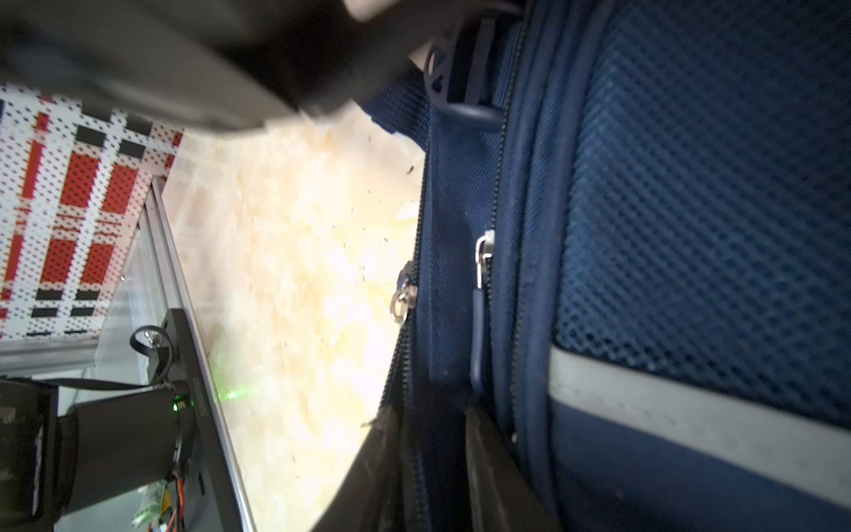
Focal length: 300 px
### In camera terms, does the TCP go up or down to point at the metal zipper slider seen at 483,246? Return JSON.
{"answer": "up"}

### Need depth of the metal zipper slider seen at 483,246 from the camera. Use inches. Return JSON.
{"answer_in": 3.7}

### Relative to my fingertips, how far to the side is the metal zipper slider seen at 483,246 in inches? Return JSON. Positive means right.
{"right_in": 0.7}

